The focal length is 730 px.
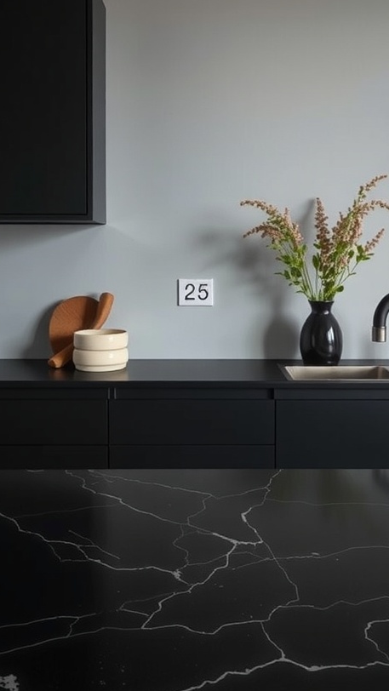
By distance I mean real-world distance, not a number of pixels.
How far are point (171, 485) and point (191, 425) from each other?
44.8 inches

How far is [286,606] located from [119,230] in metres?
2.26

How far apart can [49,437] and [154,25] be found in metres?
1.62

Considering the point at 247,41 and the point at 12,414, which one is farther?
the point at 247,41

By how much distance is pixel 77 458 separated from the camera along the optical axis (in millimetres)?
2347

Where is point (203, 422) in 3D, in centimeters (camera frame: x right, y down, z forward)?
(3, 25, 233)

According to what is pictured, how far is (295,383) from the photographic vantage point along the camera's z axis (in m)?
2.30

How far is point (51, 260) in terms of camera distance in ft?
9.49

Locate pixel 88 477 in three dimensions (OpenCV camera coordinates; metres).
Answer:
(-0.18, 0.22, 1.25)

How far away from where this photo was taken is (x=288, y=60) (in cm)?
281

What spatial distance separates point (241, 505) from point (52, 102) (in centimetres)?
185

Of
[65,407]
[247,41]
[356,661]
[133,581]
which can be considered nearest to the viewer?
[356,661]

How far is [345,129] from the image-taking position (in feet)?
9.25

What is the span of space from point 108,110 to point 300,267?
961mm

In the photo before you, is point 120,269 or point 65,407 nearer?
point 65,407

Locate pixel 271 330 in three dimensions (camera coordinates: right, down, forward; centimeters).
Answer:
(31, -6, 289)

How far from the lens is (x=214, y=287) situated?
288cm

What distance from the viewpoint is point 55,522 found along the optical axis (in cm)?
101

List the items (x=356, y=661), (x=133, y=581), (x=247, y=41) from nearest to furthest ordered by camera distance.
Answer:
1. (x=356, y=661)
2. (x=133, y=581)
3. (x=247, y=41)

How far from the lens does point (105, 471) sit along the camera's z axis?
130cm

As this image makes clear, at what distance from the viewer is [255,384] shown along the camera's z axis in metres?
2.31

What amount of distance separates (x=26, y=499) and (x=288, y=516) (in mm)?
393
